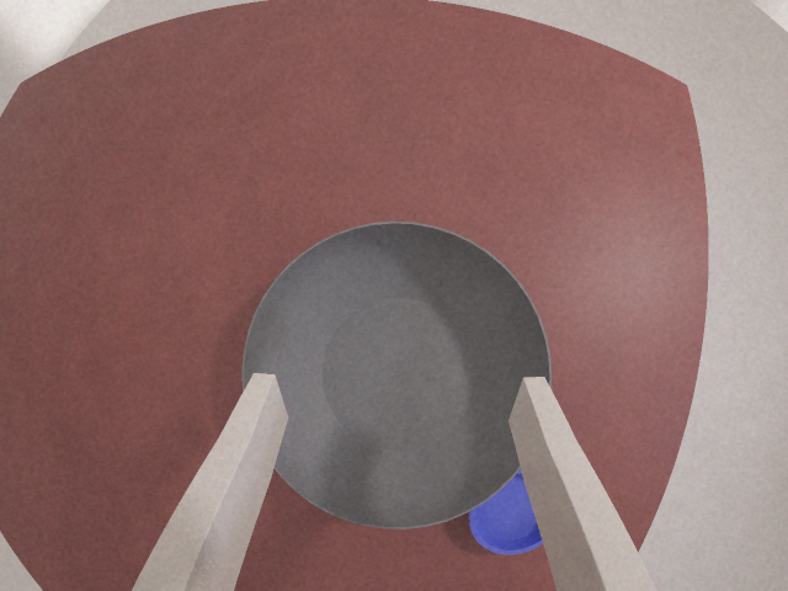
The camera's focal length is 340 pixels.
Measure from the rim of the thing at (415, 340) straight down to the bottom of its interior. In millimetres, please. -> 38 millimeters
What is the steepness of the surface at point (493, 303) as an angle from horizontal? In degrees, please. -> 44°
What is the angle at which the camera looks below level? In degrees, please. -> 78°
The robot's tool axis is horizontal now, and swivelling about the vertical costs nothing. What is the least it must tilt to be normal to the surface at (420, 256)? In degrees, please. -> 44°
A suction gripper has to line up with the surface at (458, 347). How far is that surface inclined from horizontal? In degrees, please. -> 0°
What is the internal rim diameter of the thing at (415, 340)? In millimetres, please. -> 147 millimeters
